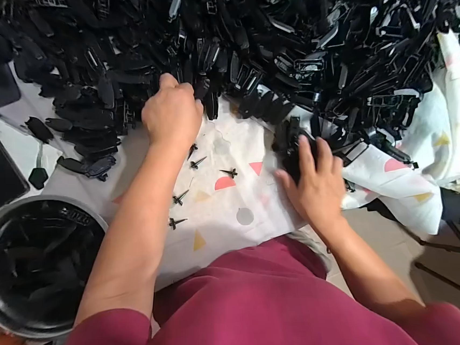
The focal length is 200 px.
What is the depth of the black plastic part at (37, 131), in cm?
35.0
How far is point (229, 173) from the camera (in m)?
0.366
